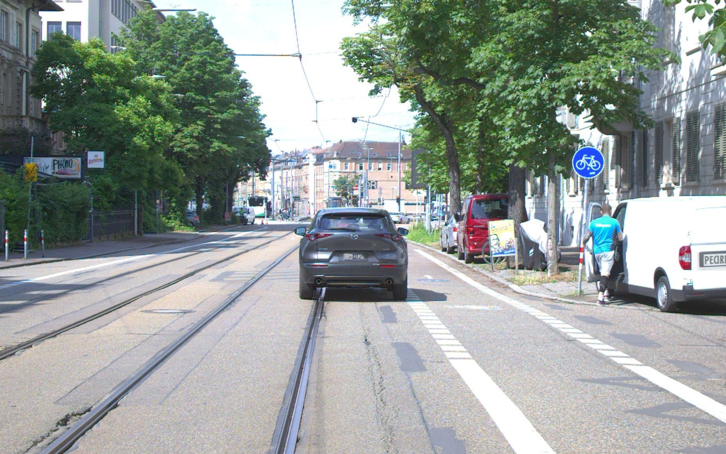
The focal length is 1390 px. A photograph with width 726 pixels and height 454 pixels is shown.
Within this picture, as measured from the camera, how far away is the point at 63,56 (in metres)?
70.3

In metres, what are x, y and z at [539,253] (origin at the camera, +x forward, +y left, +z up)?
(34.81, -4.43, -0.65)

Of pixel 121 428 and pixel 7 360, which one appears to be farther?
pixel 7 360

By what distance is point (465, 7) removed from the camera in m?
37.2

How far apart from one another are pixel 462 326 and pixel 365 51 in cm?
3593

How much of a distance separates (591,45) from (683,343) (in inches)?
727

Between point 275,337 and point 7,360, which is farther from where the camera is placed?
point 275,337

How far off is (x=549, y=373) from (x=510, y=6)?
2358 centimetres

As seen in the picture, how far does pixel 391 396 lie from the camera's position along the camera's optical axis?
37.0 feet

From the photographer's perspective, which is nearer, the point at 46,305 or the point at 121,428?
the point at 121,428

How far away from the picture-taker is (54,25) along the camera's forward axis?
7924 cm

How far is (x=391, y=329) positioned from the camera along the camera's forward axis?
1744cm

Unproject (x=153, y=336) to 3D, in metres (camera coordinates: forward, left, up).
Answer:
(16.03, 2.43, -1.26)

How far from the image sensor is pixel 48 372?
41.2ft

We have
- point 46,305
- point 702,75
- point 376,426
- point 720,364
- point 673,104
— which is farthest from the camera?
point 673,104

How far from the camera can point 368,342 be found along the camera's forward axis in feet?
51.5

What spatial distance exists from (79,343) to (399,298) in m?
8.90

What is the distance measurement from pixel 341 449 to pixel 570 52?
22.0 m

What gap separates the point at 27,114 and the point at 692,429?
215ft

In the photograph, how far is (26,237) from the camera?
4768 cm

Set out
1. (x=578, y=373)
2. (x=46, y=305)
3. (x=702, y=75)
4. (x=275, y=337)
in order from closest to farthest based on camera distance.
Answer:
(x=578, y=373), (x=275, y=337), (x=46, y=305), (x=702, y=75)

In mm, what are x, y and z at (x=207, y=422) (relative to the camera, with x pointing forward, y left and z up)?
(9778, 1097, -1371)

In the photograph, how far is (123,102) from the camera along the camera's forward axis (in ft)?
231
